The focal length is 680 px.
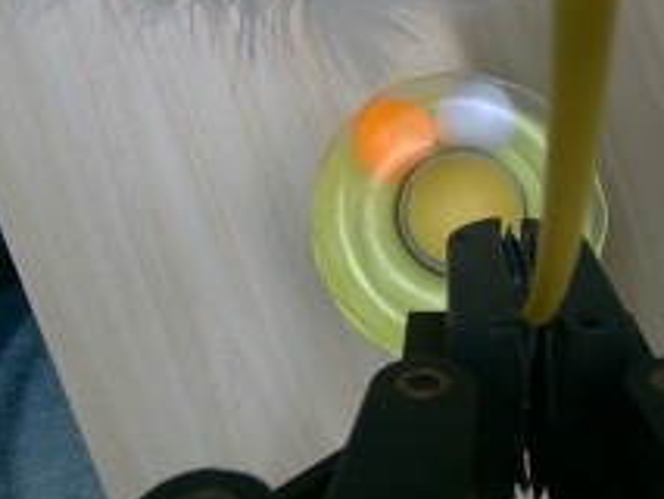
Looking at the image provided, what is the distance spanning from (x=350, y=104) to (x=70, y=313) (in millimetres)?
130

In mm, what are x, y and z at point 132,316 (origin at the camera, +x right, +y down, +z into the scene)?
(-72, 25, 270)

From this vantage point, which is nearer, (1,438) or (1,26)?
(1,26)

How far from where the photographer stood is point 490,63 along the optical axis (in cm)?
24.8

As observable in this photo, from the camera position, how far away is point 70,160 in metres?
0.27

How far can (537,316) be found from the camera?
84 millimetres

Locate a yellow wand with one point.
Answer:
[584,60]

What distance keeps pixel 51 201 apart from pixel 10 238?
20 mm

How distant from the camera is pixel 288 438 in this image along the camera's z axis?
0.27 metres

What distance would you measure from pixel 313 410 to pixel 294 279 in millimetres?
51

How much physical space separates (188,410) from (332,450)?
0.06 meters

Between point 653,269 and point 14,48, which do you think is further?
point 14,48

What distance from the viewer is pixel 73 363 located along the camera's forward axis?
274 mm

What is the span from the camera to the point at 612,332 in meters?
0.08

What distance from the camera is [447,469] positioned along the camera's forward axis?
0.06m

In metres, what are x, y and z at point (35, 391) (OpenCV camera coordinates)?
(-0.127, 0.062, 0.326)

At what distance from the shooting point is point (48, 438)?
31.7 centimetres

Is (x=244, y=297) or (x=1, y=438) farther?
(x=1, y=438)
